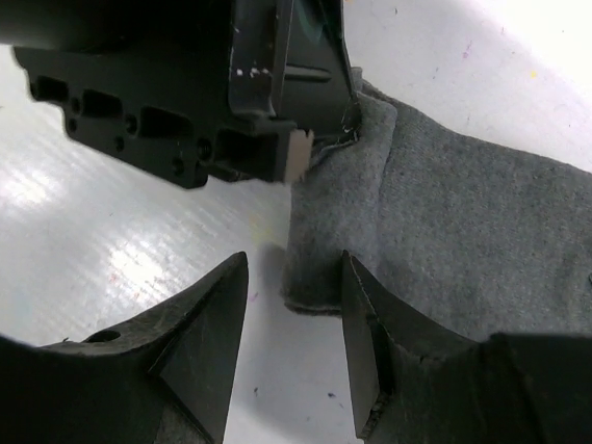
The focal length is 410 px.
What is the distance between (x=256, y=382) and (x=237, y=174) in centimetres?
11.1

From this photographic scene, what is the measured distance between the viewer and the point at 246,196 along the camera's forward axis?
0.171 metres

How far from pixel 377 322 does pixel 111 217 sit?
0.128m

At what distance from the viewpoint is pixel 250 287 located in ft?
0.558

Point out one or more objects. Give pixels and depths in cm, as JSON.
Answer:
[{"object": "sock", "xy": [465, 226], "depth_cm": 17.1}]

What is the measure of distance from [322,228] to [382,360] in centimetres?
9.2

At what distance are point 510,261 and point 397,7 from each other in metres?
0.121

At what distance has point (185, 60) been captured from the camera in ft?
0.215

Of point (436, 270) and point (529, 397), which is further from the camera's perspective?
point (436, 270)

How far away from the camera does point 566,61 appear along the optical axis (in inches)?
6.98

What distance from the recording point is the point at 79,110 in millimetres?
93

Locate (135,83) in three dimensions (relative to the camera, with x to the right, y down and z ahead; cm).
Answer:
(-2.9, -2.5, 7.5)

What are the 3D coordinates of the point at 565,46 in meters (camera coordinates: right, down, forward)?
(0.122, -0.079, 0.178)

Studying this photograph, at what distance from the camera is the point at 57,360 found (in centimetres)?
4.3

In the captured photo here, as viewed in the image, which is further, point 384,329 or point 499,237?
point 499,237

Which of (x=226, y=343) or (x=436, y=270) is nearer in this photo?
(x=226, y=343)

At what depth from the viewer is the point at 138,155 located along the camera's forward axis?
86 mm

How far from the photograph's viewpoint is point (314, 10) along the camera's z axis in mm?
107
